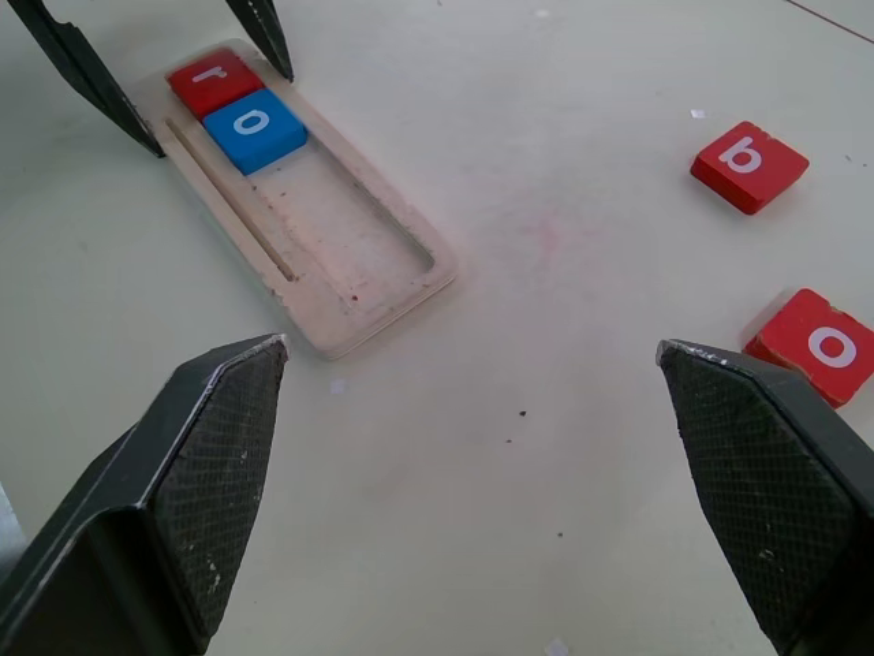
In the robot's view, is the blue block at column 256, row 130 wider than 2.8 inches? (Y/N) Answer: N
In the image, is the wooden tray at column 342, row 249 up or down from the blue block at column 256, row 130? Answer: Down
Right or left? Which way must the blue block at column 256, row 130 be moved for it to appear horizontally centred in the photo? Answer: Right
